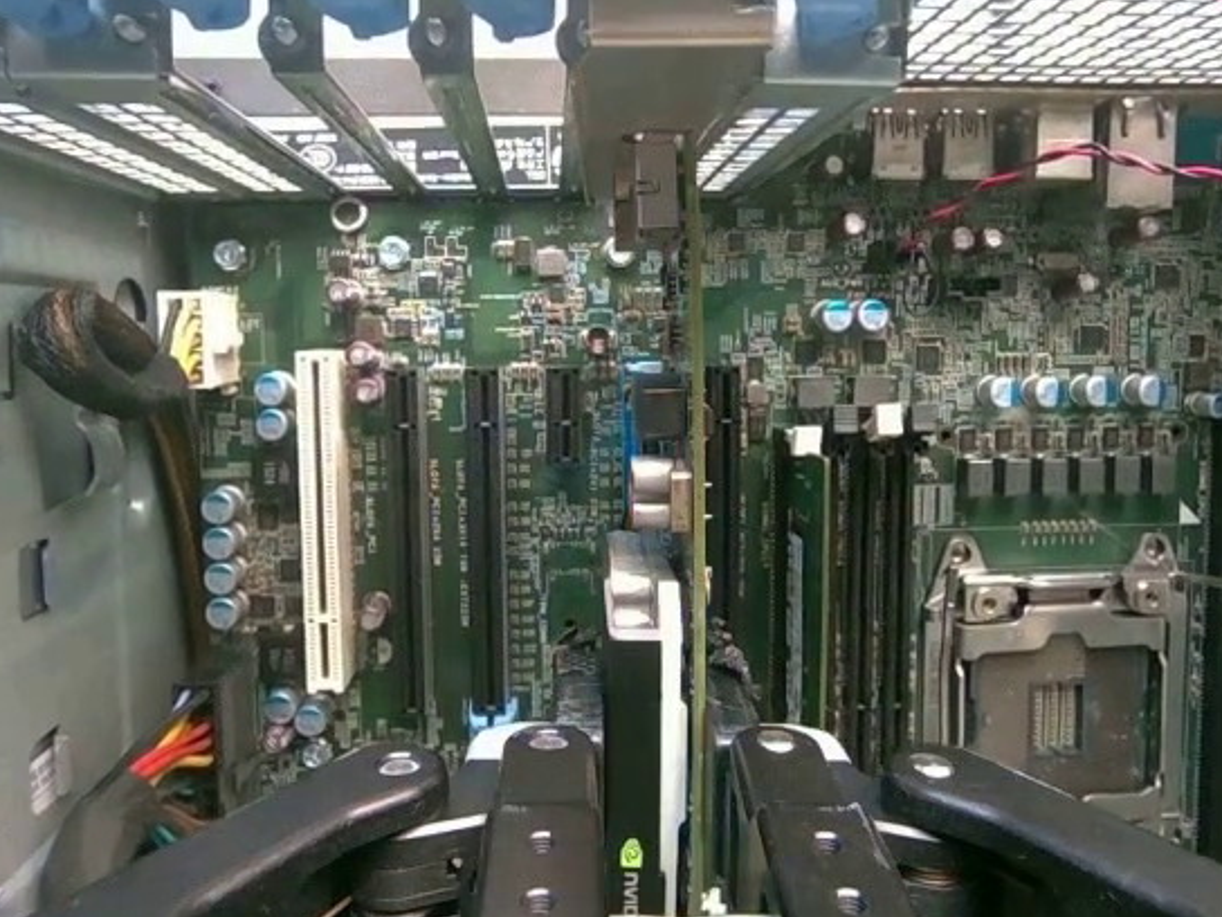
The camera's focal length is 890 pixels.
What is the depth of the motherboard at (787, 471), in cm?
24.2
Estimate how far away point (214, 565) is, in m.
0.223
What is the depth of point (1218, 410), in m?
0.237
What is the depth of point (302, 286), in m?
0.228
